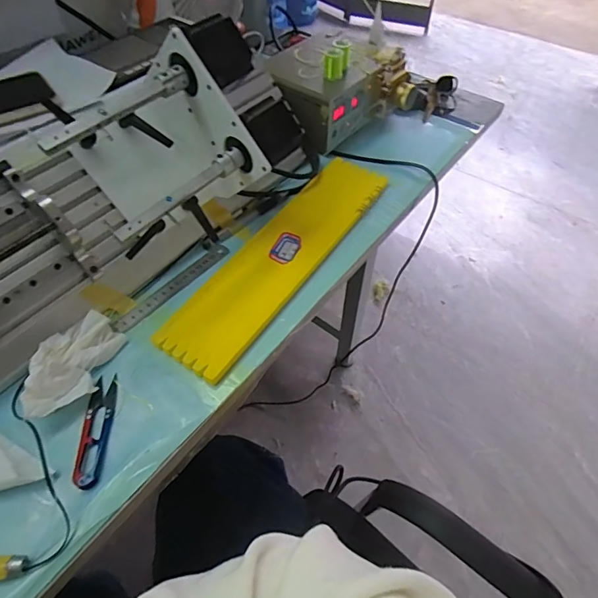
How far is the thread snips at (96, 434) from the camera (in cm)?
38.3
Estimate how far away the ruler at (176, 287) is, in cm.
48.5
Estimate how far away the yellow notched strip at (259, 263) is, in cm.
50.5
